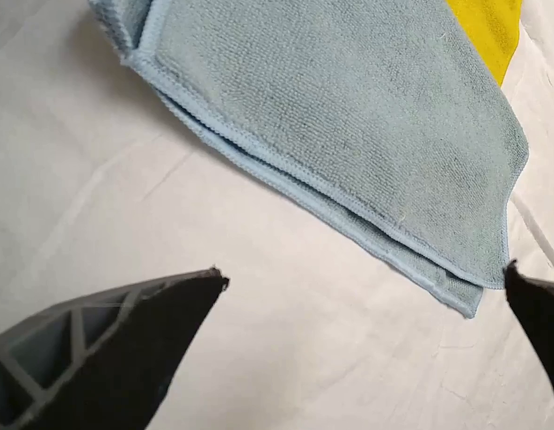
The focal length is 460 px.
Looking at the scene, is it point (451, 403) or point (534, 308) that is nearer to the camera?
point (534, 308)

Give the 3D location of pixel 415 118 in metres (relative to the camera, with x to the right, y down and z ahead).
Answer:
(0.072, -0.051, 0.233)

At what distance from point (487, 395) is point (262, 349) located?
0.228 m

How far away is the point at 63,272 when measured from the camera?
14.8cm

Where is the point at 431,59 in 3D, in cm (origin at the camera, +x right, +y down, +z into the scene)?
(8.4, -8.6, 23.6)

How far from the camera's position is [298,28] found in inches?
7.31

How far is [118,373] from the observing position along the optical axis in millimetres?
83

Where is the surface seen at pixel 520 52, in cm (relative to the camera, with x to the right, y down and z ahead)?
(19.7, -13.2, 33.4)

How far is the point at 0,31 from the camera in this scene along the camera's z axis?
6.37 inches

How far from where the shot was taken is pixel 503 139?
0.292m

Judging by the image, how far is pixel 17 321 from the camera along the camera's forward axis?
14.2 cm

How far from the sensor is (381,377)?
231 millimetres

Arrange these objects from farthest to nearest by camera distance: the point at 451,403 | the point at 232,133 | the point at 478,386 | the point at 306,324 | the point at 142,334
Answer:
the point at 478,386, the point at 451,403, the point at 306,324, the point at 232,133, the point at 142,334

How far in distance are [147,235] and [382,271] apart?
0.118 m

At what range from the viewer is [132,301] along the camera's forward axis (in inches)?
3.60

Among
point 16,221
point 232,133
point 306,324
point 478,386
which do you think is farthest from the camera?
point 478,386

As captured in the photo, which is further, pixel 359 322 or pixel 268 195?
pixel 359 322

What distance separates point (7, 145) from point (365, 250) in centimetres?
15.1

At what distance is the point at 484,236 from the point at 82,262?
9.48 inches

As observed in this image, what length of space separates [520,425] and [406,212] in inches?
11.82

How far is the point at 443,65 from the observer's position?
243 mm

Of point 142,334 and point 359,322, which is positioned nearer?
point 142,334

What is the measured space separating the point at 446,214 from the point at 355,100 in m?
0.100
